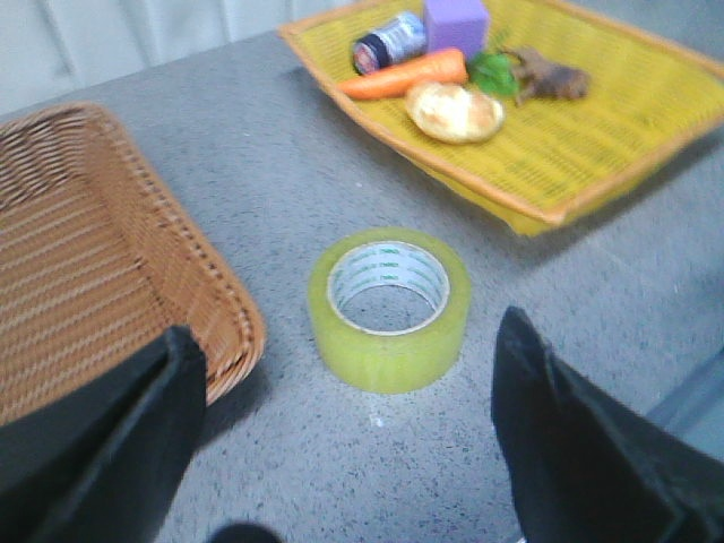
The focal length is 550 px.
How far is it from the surface at (315, 468) over to the surface at (571, 352), in meters?
0.190 metres
Tell me if the surface at (399, 87) is beyond 0.78 metres from the camera. True or false?
false
What distance is the surface at (587, 33) from the camera at, in meters?
0.584 metres
